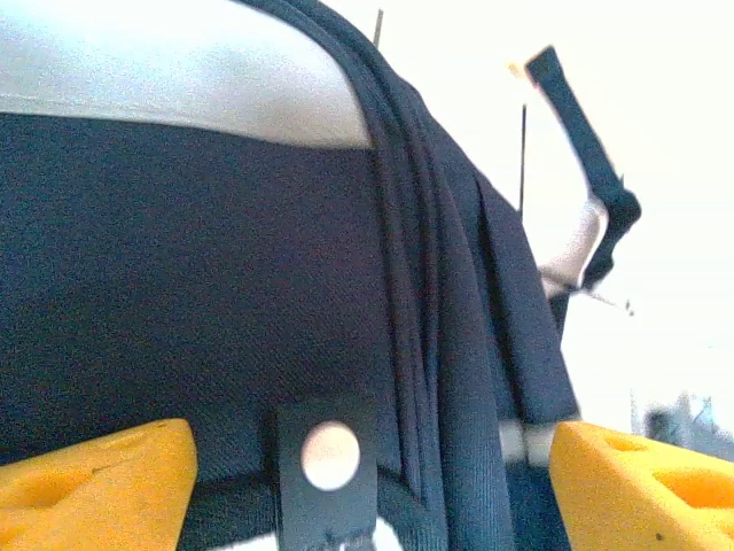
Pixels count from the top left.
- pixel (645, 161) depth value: 0.312 m
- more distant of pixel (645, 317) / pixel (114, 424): pixel (645, 317)
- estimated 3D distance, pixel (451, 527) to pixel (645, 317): 0.220 m
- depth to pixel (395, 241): 0.129 m
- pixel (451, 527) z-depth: 0.123 m
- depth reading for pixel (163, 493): 0.081 m
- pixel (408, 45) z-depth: 0.213 m
